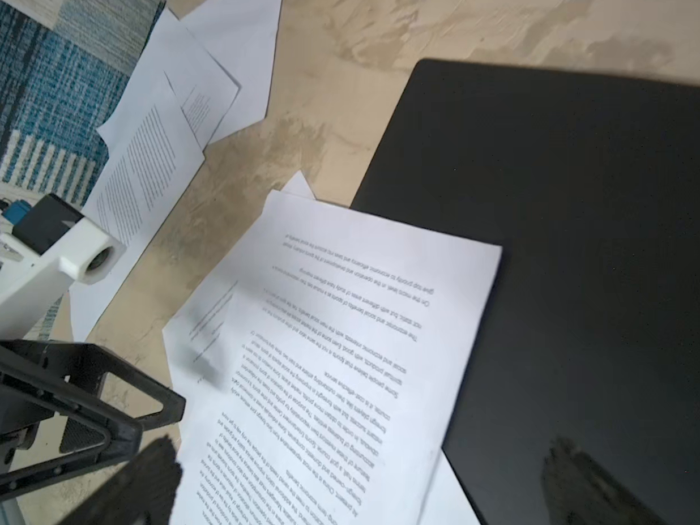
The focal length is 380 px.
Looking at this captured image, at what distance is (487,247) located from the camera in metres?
0.207

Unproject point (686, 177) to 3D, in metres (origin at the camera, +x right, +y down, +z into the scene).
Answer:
(0.147, -0.035, 0.162)

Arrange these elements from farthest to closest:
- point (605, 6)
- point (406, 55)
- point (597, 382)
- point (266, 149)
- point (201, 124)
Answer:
point (201, 124) → point (266, 149) → point (406, 55) → point (605, 6) → point (597, 382)

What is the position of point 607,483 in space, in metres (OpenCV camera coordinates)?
(0.052, 0.041, 0.077)

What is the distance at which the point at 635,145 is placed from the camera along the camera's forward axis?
175 millimetres

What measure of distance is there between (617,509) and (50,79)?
2.416 feet

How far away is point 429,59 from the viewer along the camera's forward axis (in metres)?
0.259

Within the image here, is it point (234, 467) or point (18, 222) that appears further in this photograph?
point (234, 467)

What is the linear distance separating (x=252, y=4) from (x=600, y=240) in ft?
1.378

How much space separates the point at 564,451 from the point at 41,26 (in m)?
0.739

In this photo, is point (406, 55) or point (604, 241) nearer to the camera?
point (604, 241)

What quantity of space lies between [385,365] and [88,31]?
654 millimetres

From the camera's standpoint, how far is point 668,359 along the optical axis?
154mm

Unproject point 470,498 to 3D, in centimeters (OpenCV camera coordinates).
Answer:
(5.8, 10.6, 18.8)

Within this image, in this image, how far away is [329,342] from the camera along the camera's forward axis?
0.259 meters

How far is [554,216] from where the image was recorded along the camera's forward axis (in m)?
0.190

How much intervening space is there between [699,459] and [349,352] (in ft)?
0.557

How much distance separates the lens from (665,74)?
175mm

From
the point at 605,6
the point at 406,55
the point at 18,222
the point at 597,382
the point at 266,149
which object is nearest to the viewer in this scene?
the point at 597,382

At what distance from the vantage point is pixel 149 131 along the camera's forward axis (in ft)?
1.653

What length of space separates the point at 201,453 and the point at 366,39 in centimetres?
33.7

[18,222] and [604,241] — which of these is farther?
[18,222]

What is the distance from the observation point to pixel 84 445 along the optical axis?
19.2 cm
